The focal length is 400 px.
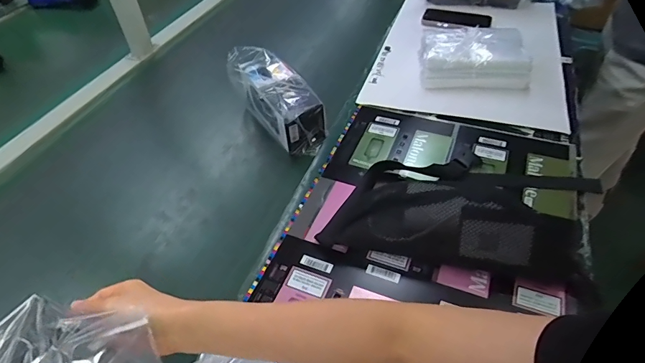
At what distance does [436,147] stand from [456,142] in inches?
1.39

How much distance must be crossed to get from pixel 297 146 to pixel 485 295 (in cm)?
37.2

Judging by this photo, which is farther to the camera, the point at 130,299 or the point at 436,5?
the point at 436,5

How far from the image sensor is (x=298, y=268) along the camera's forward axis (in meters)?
0.52

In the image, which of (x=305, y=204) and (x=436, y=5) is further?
(x=436, y=5)

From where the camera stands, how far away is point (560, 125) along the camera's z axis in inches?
33.52

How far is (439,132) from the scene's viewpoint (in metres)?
0.69

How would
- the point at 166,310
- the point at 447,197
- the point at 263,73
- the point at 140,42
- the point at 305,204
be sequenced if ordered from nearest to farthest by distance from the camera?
the point at 166,310
the point at 447,197
the point at 305,204
the point at 263,73
the point at 140,42

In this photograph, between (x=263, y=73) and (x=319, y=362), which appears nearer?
(x=319, y=362)

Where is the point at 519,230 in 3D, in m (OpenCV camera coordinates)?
(0.230, 0.057, 0.470)

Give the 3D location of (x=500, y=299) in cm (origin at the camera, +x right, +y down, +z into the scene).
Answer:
(21.2, 14.1, 48.1)

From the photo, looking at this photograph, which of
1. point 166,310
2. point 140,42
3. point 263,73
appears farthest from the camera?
point 140,42

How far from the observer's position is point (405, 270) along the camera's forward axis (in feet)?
1.68

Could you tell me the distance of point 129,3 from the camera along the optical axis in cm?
89.9

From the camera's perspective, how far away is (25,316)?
0.28m

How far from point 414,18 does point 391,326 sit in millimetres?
967

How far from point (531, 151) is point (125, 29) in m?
0.89

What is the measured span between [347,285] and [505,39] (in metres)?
0.58

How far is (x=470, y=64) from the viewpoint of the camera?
75.1 cm

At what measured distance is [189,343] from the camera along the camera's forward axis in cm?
35.9

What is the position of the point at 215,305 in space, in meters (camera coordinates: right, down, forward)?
(-0.097, 0.112, 0.366)

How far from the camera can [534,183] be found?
23.75 inches

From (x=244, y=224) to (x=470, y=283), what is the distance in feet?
1.67
